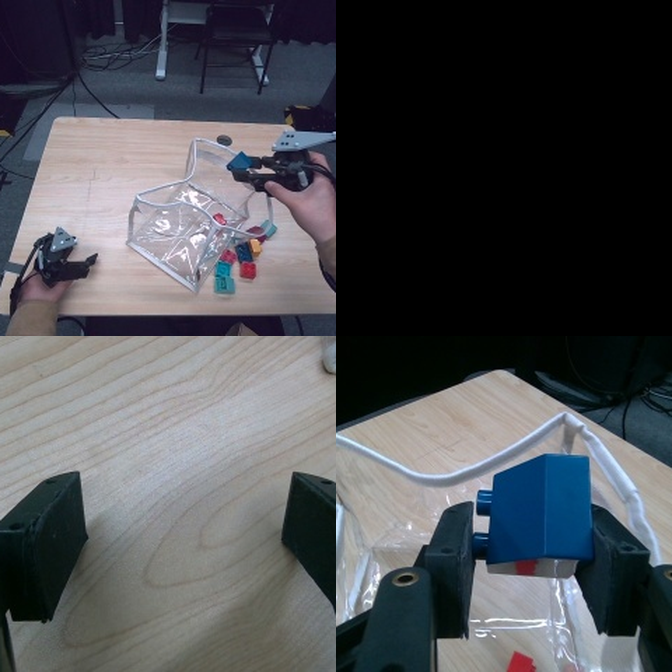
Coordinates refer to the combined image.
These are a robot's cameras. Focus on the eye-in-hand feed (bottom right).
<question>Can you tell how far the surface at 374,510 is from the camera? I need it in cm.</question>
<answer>Estimated at 41.7 centimeters.</answer>
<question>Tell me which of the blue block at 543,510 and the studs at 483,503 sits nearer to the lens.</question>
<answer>The blue block is closest.</answer>
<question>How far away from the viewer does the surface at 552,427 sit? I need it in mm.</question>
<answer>Roughly 206 millimeters.</answer>
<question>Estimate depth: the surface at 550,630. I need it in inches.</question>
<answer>Looks like 12.6 inches.</answer>
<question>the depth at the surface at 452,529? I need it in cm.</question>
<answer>8.5 centimeters from the camera.</answer>
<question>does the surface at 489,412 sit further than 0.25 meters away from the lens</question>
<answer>Yes</answer>
